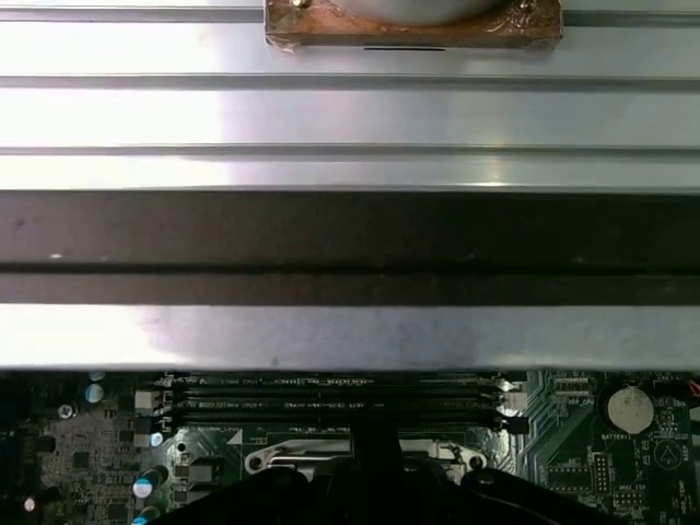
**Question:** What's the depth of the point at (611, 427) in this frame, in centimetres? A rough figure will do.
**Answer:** about 19 cm

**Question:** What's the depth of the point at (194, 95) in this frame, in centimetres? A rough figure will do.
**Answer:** about 23 cm

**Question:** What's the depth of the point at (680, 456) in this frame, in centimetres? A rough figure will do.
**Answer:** about 19 cm

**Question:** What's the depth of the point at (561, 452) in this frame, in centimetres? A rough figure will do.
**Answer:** about 19 cm

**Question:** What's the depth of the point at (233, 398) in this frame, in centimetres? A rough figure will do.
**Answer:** about 19 cm

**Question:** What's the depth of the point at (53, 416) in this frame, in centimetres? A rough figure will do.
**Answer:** about 19 cm

